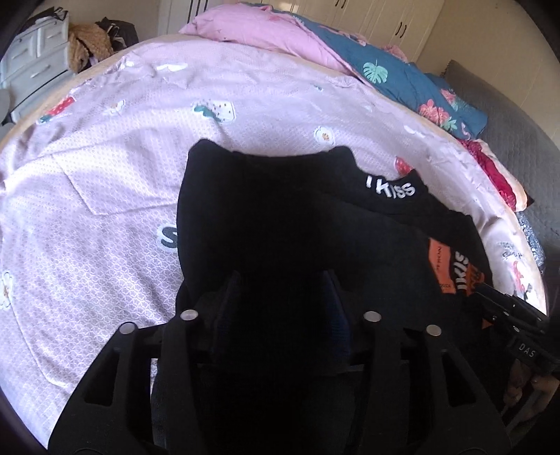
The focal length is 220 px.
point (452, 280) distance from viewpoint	16.8 cm.
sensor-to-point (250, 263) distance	12.5 cm.
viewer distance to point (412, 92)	70.7 cm.
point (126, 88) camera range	23.0 cm.
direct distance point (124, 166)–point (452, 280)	33.5 cm.
